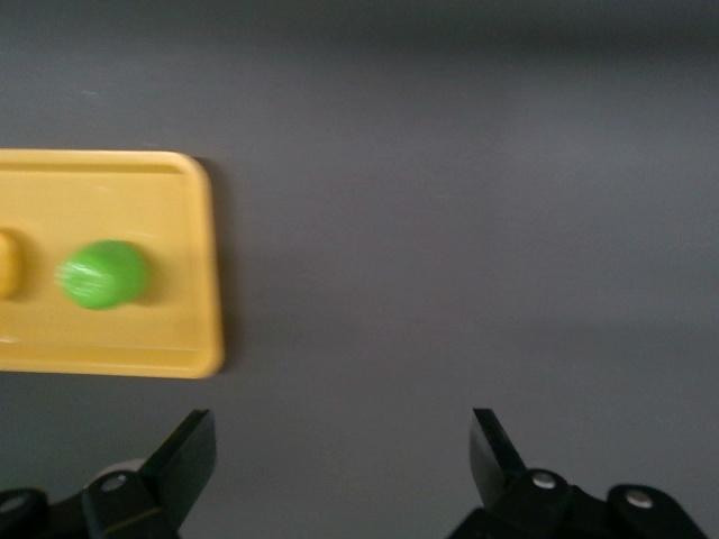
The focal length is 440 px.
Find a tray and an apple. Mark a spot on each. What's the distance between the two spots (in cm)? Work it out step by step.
Tray: at (170, 201), depth ≈ 49.4 cm
Apple: at (102, 273), depth ≈ 45.9 cm
Offset in the image plane ≈ 10.0 cm
Depth offset = 49.4 − 45.9 = 3.5 cm
Total distance = √(offset in the image plane² + depth offset²) = √(10.0² + 3.5²) = 10.6 cm
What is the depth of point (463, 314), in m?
0.511
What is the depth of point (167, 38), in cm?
45.1
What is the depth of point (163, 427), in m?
0.569
